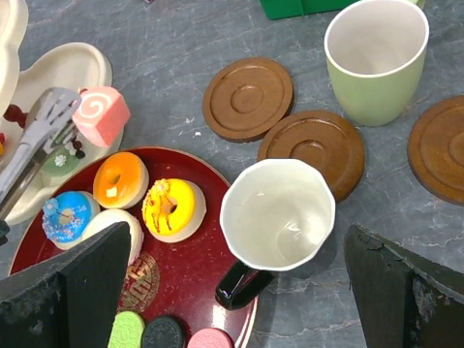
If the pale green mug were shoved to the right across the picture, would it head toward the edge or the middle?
the edge
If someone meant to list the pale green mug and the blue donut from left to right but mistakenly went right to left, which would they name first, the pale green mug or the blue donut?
the pale green mug
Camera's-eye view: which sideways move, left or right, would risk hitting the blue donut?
left
